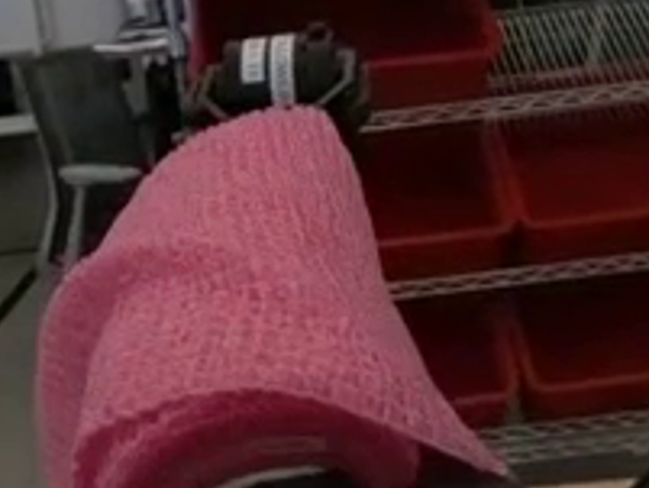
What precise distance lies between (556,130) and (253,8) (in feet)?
2.213

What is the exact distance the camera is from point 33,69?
127.53 inches

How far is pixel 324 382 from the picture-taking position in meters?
0.091

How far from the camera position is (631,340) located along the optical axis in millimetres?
2105

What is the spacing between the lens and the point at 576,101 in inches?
80.77

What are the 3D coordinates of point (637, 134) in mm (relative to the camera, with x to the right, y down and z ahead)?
(643, -224, 2197)

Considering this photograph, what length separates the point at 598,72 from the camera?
217.2 centimetres

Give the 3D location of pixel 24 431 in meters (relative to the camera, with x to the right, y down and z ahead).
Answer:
(-0.887, 0.553, 3.025)

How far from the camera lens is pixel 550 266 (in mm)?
2030

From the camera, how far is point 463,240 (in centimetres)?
197.4

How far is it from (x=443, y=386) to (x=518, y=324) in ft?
0.673

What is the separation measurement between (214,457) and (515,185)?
78.64 inches

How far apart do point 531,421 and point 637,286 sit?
1.325 feet

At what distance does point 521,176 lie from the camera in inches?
83.62

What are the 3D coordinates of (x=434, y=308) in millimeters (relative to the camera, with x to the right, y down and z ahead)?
(217, 131, 2100)

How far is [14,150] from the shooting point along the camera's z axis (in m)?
5.069

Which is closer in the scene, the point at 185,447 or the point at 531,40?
the point at 185,447

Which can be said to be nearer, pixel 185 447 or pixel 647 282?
pixel 185 447

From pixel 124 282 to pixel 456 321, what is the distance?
202.9cm

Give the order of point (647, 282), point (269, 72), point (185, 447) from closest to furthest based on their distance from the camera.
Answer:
point (185, 447), point (269, 72), point (647, 282)

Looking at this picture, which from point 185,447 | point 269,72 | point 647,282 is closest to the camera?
point 185,447

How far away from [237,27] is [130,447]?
76.37 inches
